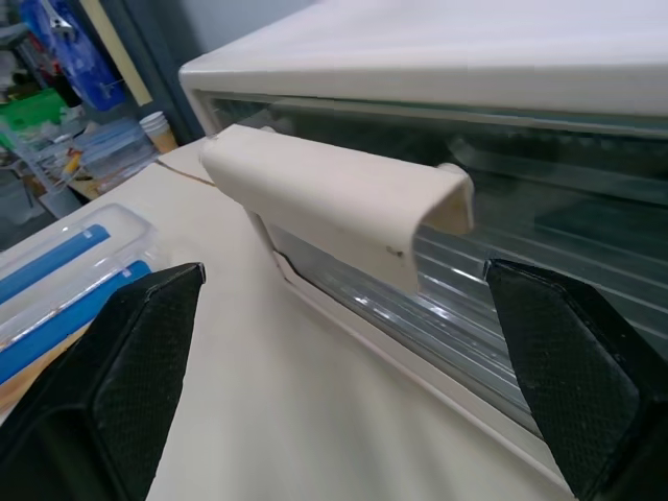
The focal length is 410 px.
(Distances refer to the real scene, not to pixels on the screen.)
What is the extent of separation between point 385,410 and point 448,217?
160 millimetres

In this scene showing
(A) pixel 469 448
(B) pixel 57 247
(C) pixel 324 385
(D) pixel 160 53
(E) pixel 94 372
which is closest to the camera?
(E) pixel 94 372

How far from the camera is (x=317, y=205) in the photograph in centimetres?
11.7

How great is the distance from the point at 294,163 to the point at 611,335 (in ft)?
0.32

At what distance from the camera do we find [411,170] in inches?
4.04

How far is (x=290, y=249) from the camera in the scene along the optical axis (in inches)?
10.83

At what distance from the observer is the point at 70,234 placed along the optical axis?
0.43m

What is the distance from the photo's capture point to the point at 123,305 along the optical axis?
0.07m

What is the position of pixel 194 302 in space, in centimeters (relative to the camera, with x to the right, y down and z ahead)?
(-3.0, 1.2, 9.6)

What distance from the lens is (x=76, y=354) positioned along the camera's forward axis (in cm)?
6.2

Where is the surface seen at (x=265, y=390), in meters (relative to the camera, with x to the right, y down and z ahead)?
(-0.039, 0.093, 0.268)

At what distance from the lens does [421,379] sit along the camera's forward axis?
0.20 meters

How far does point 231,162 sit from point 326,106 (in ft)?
0.14

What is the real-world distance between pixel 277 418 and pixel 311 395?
25 mm

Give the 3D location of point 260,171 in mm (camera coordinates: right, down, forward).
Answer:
(-23, -27, 143)

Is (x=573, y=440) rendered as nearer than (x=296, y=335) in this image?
Yes

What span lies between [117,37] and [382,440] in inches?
40.69

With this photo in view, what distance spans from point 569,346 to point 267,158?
0.11m

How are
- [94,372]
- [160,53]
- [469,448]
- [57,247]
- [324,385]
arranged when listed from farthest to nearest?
[160,53], [57,247], [324,385], [469,448], [94,372]

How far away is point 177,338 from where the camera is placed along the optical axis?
0.274ft

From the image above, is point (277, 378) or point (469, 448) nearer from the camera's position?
point (469, 448)

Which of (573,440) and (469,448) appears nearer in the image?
(573,440)

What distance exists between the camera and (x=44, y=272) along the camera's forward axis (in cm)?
42.1
